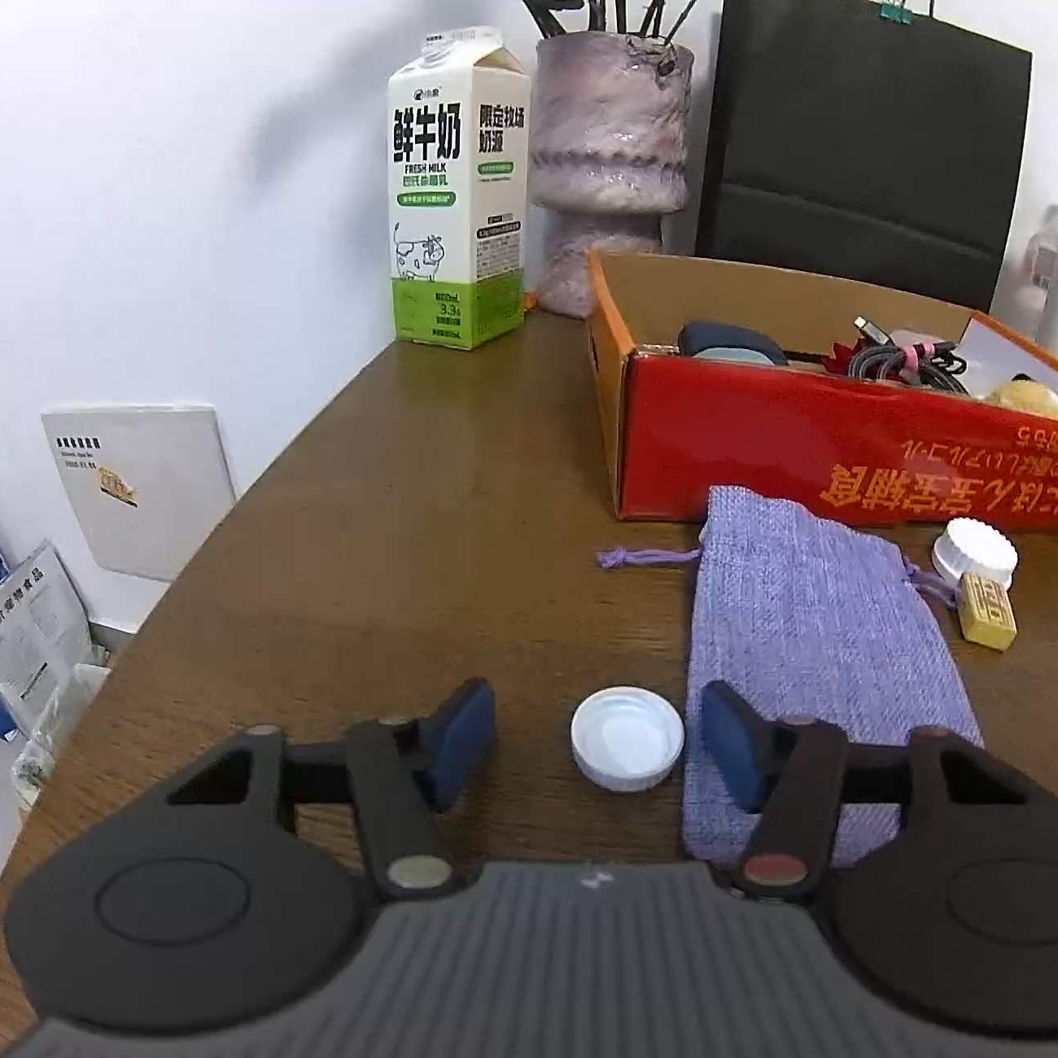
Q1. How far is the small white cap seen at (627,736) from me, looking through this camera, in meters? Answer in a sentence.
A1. The depth of the small white cap seen at (627,736) is 0.156 meters.

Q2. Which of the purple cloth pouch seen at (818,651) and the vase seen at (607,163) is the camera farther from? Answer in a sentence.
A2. Comparing the purple cloth pouch seen at (818,651) with the vase seen at (607,163), the object at greater depth is the vase.

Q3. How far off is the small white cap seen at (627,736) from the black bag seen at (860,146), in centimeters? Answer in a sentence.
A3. Measured in 3D, the distance from the black bag seen at (860,146) to the small white cap seen at (627,736) is 46.6 centimeters.

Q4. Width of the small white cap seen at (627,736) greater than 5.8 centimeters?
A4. no

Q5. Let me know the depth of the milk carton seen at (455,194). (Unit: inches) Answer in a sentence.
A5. From the viewpoint of this photo, the milk carton seen at (455,194) is 13.3 inches away.

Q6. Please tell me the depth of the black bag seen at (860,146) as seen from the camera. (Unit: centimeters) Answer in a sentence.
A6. From the viewpoint of this photo, the black bag seen at (860,146) is 37.0 centimeters away.

